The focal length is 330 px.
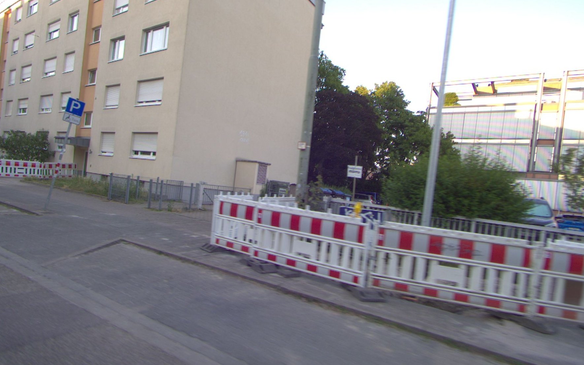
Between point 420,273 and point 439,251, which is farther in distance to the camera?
point 420,273

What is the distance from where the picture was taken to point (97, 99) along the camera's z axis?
20538mm

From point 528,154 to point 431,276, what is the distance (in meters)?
39.2

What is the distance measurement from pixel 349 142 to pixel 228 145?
10500 mm

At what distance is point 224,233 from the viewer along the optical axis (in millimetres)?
6955

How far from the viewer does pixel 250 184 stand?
62.0 ft

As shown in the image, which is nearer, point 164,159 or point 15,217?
point 15,217

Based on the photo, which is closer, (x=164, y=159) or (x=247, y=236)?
(x=247, y=236)

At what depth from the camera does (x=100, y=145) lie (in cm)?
2005

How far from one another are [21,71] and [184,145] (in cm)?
2334

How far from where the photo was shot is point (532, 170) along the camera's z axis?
37.7 metres

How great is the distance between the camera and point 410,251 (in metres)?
4.66

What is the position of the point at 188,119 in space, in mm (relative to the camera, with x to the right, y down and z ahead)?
(-5277, -3076, 16498)

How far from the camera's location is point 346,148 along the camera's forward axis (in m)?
29.5

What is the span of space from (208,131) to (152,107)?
3097 millimetres

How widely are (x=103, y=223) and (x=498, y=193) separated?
10174 mm

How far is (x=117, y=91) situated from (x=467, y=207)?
1959 cm

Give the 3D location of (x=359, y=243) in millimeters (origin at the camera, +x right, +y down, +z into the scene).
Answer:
(989, 870, 4762)

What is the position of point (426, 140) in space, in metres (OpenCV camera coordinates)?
(13.95, -4.18, 34.16)

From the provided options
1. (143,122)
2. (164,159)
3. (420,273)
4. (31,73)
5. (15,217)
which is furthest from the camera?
(31,73)

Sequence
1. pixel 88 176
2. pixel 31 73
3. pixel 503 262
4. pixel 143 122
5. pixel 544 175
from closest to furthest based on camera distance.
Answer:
1. pixel 503 262
2. pixel 143 122
3. pixel 88 176
4. pixel 31 73
5. pixel 544 175

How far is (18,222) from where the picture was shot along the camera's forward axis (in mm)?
7479

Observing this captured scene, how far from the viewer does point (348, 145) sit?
25849mm
